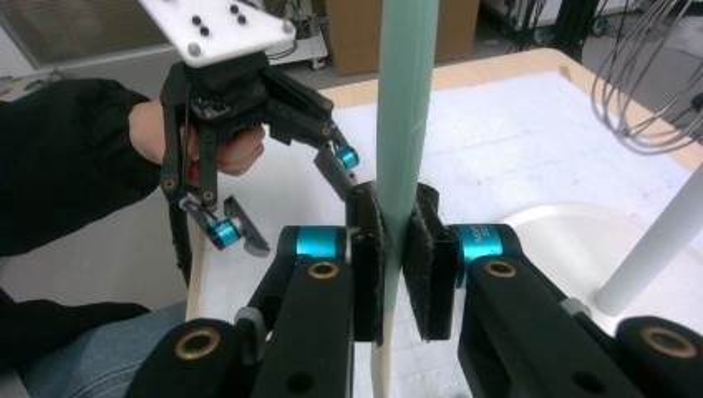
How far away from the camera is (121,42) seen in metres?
2.286

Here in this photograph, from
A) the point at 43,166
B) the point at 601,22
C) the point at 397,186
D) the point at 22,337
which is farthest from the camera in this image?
the point at 601,22

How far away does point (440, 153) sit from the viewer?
0.427 m

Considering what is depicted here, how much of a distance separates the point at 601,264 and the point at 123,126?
1.325ft

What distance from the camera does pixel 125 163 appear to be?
29.5 centimetres

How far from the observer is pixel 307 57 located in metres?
1.908

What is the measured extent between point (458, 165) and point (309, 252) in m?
0.357

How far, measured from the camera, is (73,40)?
7.315ft

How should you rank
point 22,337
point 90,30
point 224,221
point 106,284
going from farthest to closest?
point 90,30 → point 106,284 → point 22,337 → point 224,221

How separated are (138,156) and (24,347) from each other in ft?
0.707

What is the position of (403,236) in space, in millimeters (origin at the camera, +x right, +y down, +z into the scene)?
(13, 10, 93)

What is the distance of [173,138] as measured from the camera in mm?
216

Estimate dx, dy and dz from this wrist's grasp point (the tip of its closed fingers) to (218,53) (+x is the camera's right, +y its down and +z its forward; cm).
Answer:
(-7.7, -8.1, 7.2)

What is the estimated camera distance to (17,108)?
28.3cm

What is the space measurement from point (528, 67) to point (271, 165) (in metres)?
0.445

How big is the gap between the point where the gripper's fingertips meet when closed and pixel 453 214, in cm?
26.4

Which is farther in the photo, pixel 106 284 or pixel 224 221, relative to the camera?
pixel 106 284

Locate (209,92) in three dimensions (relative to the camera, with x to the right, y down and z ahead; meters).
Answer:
(-0.085, -0.064, 0.215)

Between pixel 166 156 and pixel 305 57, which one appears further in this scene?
pixel 305 57

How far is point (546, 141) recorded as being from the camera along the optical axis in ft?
1.392

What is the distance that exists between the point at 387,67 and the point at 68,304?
138.8 cm

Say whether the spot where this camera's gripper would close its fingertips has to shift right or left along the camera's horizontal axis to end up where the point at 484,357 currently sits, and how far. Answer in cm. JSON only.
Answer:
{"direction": "right", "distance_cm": 1.8}

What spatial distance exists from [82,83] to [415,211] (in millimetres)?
333

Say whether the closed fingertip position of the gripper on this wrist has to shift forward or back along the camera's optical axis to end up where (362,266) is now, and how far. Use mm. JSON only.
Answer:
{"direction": "back", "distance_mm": 35}

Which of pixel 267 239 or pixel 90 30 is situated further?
pixel 90 30

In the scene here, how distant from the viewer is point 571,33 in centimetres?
119.8

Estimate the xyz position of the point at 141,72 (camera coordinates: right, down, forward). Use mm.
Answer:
(-1261, -758, 2150)
